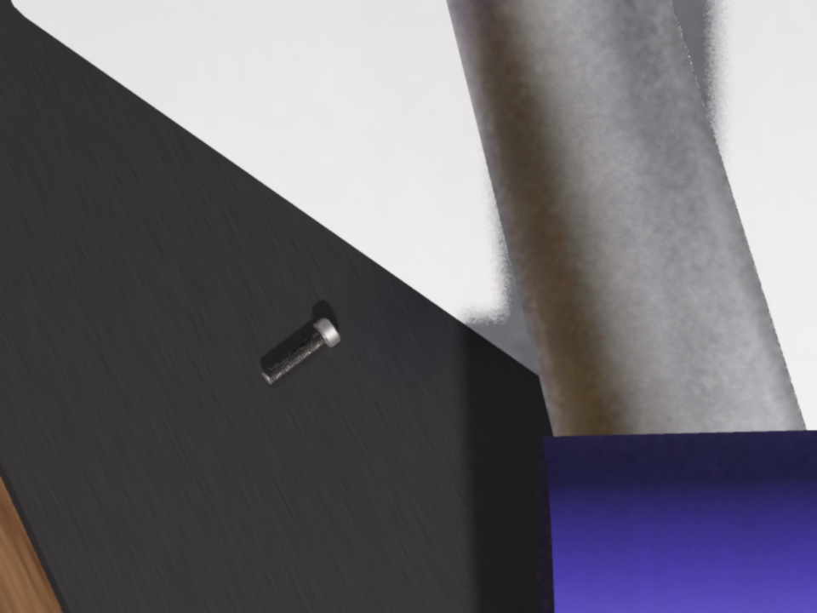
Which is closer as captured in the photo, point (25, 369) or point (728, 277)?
point (728, 277)

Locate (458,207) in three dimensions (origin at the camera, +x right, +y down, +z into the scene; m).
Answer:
(0.016, -0.033, 1.141)

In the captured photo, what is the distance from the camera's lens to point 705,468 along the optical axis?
2.495ft

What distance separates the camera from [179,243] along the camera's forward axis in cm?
113.7

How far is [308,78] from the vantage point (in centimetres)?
115.4

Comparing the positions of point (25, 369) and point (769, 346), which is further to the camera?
point (25, 369)

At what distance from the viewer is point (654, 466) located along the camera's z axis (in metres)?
0.761

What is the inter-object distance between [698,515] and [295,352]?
1.255 feet

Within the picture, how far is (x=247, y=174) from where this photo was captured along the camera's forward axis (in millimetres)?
1144

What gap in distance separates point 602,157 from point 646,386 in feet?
0.244

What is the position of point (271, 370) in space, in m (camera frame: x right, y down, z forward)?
(-0.044, 0.021, 1.117)

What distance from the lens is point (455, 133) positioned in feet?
3.769

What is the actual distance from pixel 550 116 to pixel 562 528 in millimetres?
143

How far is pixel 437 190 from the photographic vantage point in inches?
44.99

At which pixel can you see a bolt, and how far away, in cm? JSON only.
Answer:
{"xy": [304, 349], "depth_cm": 112.0}

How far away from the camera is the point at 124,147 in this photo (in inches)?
45.14

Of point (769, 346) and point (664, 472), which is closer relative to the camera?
point (664, 472)

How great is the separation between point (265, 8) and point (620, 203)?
1.162 feet
